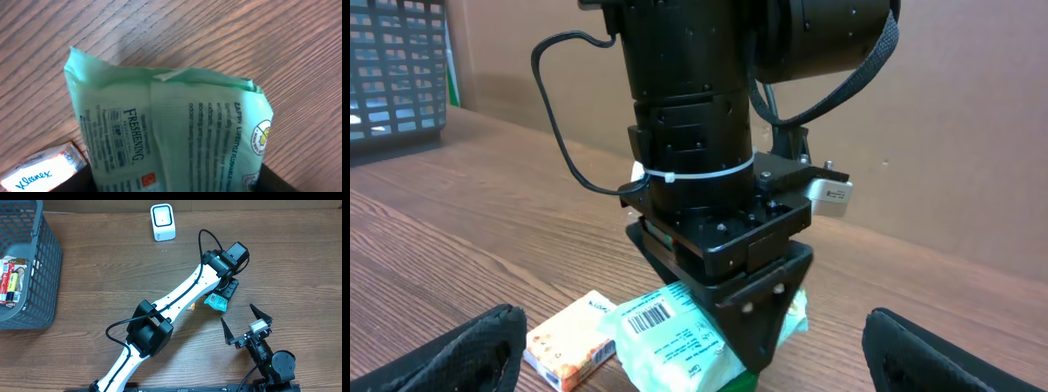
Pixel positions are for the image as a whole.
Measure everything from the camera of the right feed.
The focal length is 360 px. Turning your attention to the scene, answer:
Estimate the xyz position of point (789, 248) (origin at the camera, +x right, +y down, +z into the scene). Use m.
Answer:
(0.047, 0.027, 0.180)

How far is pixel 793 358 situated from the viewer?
1.060ft

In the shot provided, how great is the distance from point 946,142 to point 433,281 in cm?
65.9

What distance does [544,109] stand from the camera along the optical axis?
2.668 ft

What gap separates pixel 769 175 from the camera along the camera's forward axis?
0.597 feet

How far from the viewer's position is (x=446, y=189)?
0.52 m

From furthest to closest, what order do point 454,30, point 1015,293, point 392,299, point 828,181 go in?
point 454,30 → point 1015,293 → point 392,299 → point 828,181

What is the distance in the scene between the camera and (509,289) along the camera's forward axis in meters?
0.35

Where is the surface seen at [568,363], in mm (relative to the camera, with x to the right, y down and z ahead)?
(-94, 125, 261)

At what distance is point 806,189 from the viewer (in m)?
0.20

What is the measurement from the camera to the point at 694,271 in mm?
162

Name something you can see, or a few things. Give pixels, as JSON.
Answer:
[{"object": "barcode label", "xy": [646, 319]}, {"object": "packet", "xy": [678, 343]}]

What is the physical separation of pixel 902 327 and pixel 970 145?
54.3 cm

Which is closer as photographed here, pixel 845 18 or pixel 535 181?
pixel 845 18

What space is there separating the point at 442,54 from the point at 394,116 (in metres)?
0.13

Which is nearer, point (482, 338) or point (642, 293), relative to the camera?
point (482, 338)

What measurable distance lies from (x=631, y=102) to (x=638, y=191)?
1.811ft

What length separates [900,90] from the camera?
19.90 inches
